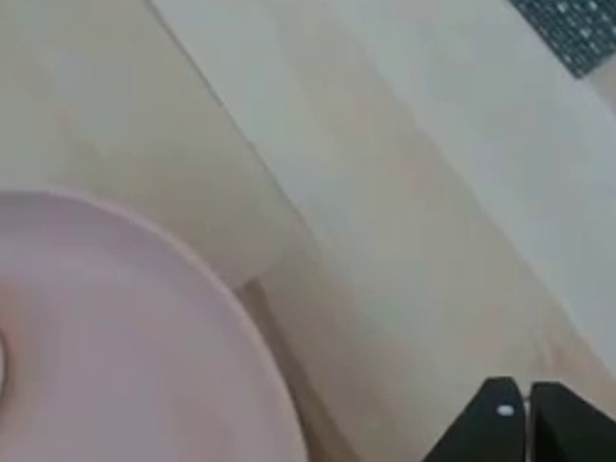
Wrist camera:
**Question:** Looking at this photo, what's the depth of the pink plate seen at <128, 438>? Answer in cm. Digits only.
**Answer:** 24.2

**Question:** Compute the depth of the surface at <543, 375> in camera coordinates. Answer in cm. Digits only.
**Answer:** 20.3

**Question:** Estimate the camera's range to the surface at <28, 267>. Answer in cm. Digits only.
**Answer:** 25.6

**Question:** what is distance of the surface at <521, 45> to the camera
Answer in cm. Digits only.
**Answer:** 22.4

